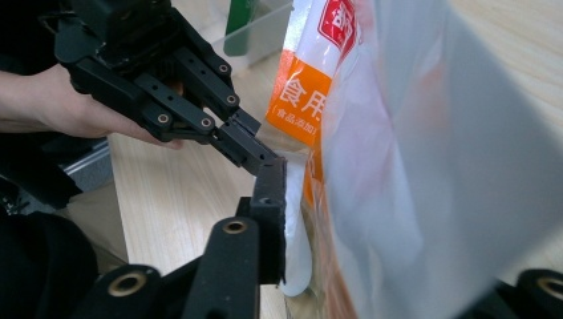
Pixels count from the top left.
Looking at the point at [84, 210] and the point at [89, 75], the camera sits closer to the point at [89, 75].
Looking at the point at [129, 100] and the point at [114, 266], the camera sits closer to the point at [129, 100].
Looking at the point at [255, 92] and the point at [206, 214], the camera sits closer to the point at [206, 214].
